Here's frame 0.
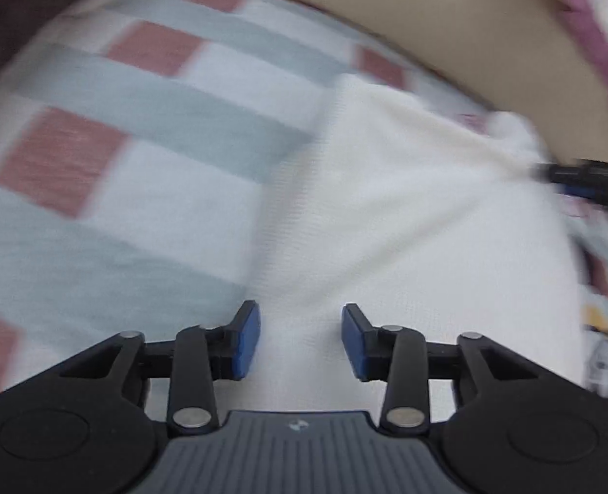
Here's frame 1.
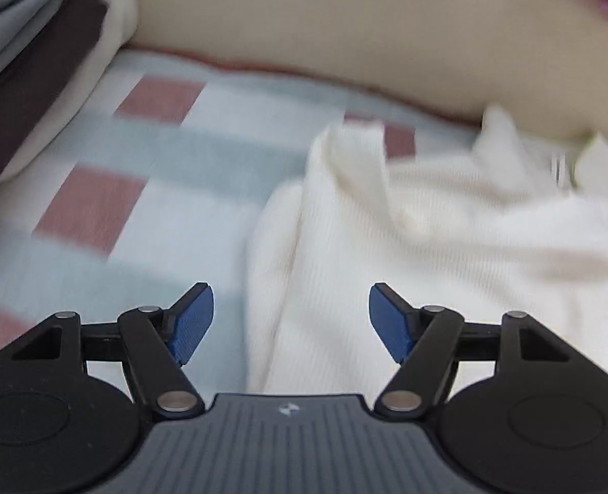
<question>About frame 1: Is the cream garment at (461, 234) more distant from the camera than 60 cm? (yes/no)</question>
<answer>no</answer>
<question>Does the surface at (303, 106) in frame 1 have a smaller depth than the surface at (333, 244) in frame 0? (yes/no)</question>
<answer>no</answer>
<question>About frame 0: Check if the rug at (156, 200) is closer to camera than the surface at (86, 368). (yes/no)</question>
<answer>no</answer>
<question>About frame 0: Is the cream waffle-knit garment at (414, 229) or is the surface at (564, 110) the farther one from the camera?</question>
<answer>the surface at (564, 110)</answer>
